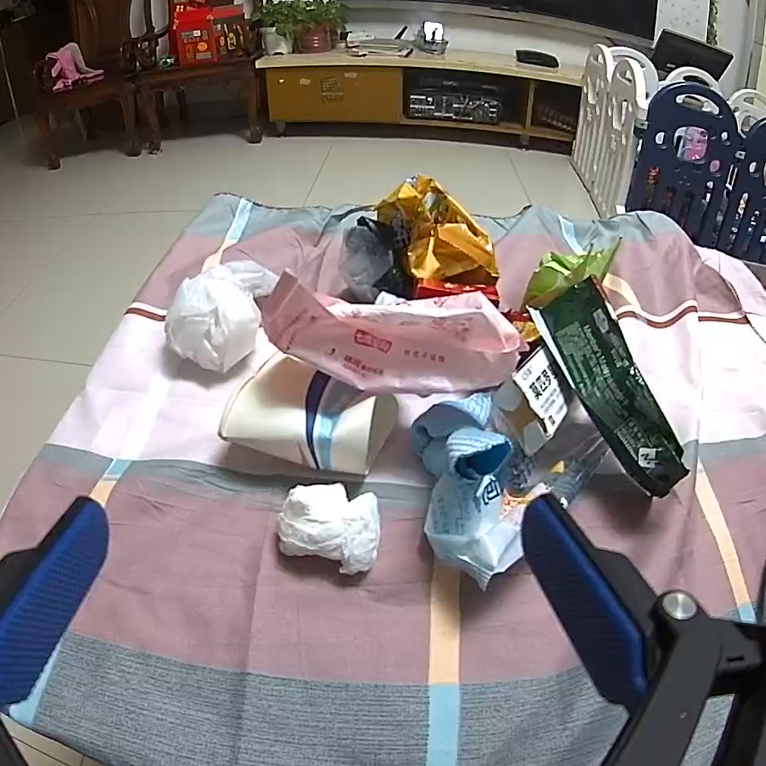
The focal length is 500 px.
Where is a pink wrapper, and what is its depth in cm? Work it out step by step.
Pixel: (391, 340)
Endpoints: (262, 322), (518, 356)
Span in pixels = √((518 - 262)² + (356 - 322)²) = 258 px
Physical span ≈ 13.7 cm
Depth = focal length × physical span / span in pixels = 500 × 13.7 / 258 = 26.6 cm
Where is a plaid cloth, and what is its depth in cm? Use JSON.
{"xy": [252, 651], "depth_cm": 21.6}
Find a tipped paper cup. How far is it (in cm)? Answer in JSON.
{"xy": [309, 426], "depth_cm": 27.4}
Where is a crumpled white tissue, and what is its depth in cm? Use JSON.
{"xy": [331, 528], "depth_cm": 23.4}
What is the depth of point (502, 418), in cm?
27.0
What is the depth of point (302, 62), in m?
1.935
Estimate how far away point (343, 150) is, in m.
2.036
